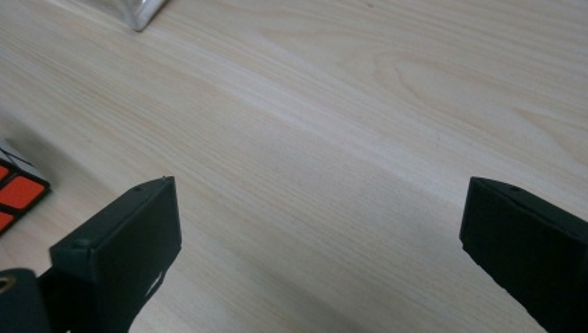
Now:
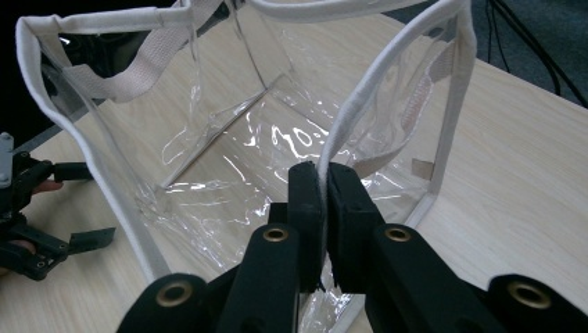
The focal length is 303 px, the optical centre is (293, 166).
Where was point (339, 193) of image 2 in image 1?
on the gripper
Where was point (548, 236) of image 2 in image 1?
out of view
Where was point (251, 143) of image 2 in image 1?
out of view
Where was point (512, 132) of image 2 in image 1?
out of view
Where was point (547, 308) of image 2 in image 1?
on the gripper
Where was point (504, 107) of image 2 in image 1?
out of view
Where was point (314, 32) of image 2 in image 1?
out of view
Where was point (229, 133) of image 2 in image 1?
out of view
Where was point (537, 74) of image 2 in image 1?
out of view
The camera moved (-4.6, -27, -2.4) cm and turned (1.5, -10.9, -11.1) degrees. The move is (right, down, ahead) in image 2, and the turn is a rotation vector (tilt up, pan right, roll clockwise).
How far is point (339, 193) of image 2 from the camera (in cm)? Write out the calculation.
Match in image 1: it moves with the camera, so can't triangulate
Estimated depth: about 8.7 cm
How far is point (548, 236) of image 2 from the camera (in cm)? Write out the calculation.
Match in image 1: out of view, so can't triangulate
Estimated depth: about 27.0 cm
